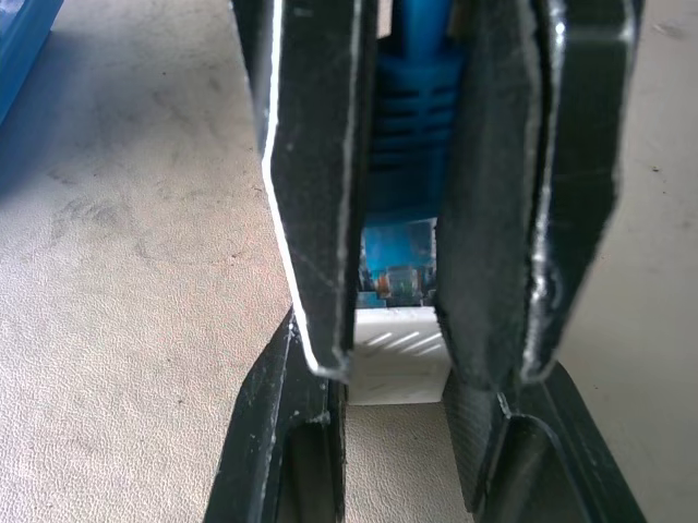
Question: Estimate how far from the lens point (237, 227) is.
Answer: Point (237, 227) sits about 5.0in away.

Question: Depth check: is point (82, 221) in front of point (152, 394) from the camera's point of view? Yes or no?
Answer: no

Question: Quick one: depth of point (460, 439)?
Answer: Approximately 3.1in.

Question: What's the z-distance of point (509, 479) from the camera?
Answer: I'd say 2.6in.

